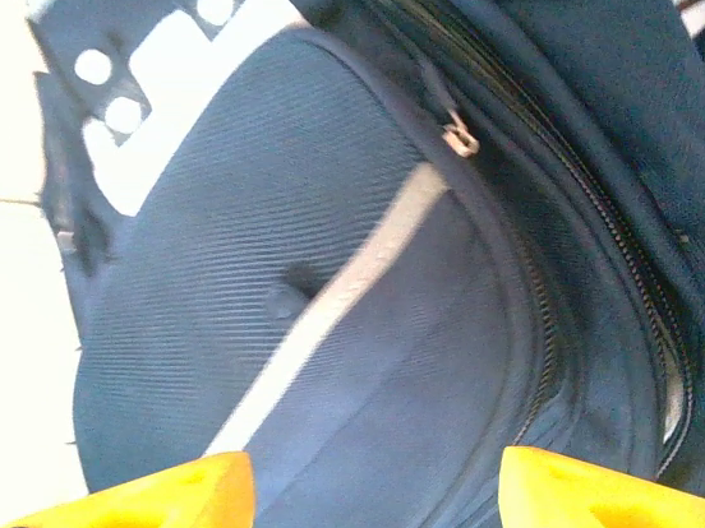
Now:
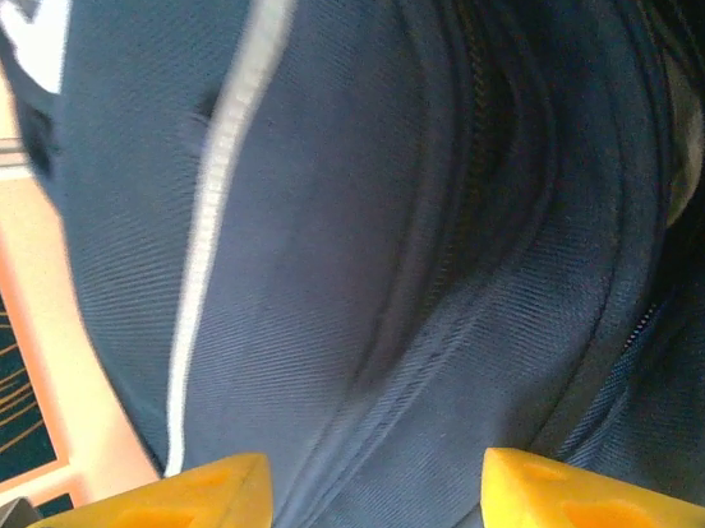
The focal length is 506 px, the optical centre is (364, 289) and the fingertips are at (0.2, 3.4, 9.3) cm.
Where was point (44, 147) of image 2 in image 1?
[89, 246]
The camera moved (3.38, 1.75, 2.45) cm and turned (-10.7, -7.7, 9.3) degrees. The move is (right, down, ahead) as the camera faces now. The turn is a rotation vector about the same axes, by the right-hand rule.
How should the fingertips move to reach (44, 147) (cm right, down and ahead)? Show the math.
Same point in image 1: (89, 246)
Lens distortion: small
Corrected for the turn = (89, 246) rotated by (10.7, 7.7, -9.3) degrees = (155, 193)
Disparity in x = 155 - 44 = 111 px
Pixels from centre = 155 - 364 = -209 px
Depth = (focal length * move right - pixels from centre * move ahead) / disparity = (506 * 3.38 - (-209) * 2.45) / 111 = (1710.28 - (-512.05)) / 111 = 2222.33 / 111 = 20.0 cm
Right of the camera: about -12.8 cm
Down from the camera: about -5.7 cm
From the fingertips = (right, down, depth) - fingertips = (-12.8, -5.7, 20.0) - (0.2, 3.4, 9.3) = (-13.0, -9.1, 10.7) cm
Between the fingers? no
